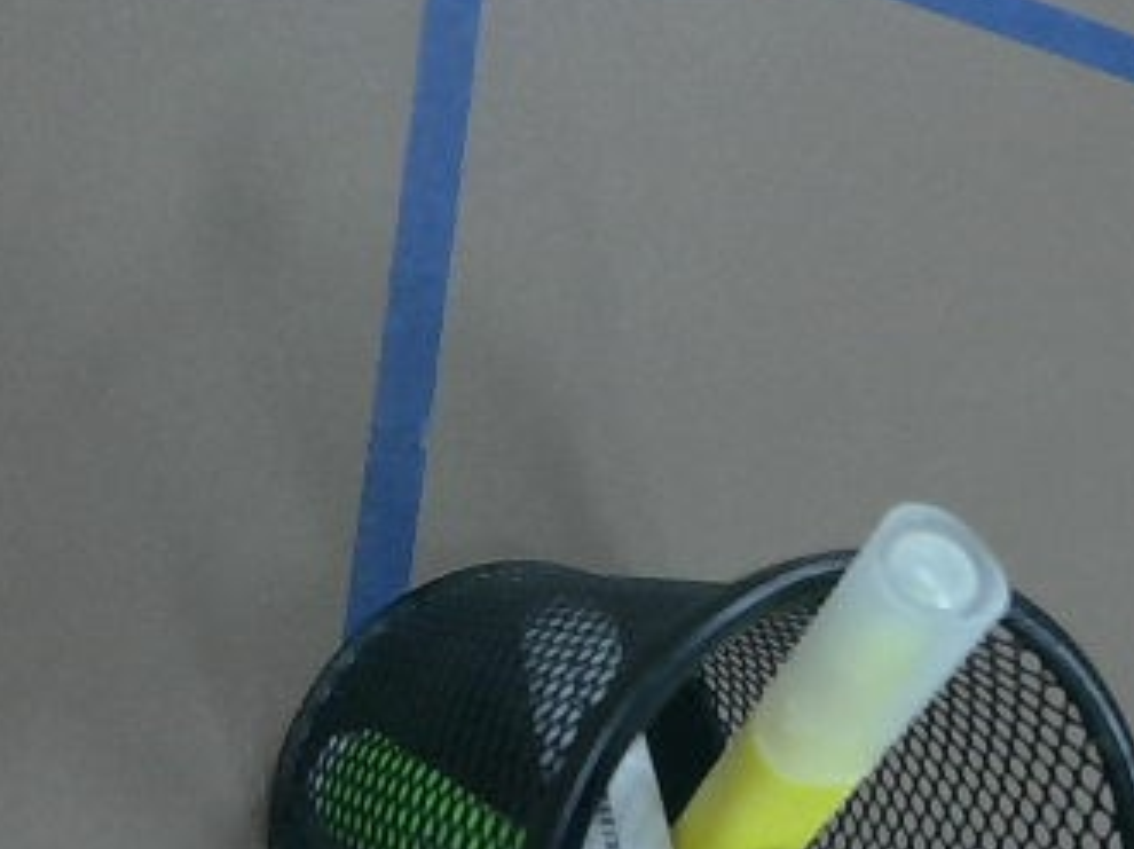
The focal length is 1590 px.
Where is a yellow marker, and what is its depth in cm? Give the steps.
Location: (922, 596)
Opposite edges: (774, 683), (873, 763)
Span in the image = sqrt((873 - 774)^2 + (763 - 683)^2) = 127 px
Real span ≈ 1.4 cm
Depth = focal length * real span / span in the image = 1590 * 1.4 / 127 = 17.5 cm
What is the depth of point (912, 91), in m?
0.310
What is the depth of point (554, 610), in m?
0.220
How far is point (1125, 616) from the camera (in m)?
0.333
